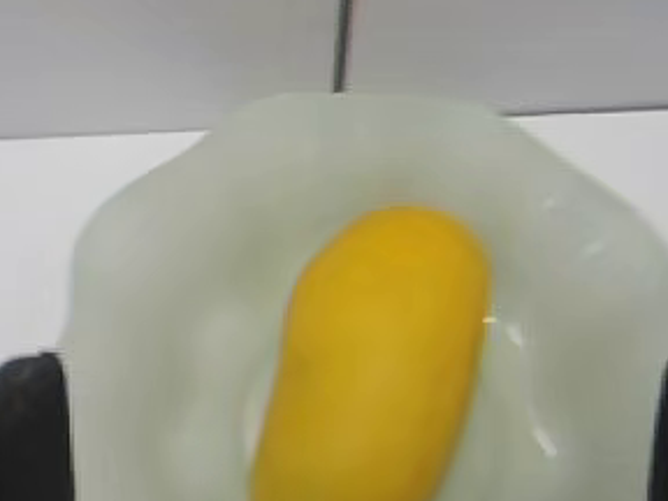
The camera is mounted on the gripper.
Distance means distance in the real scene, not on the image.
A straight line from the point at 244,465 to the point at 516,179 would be 132 millimetres long.
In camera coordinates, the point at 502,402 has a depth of 403 millimetres.
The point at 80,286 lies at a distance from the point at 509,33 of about 170 millimetres.
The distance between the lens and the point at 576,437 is 389 millimetres.
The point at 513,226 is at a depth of 391 millimetres.
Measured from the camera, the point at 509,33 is 396 millimetres away.
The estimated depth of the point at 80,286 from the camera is 358 millimetres.
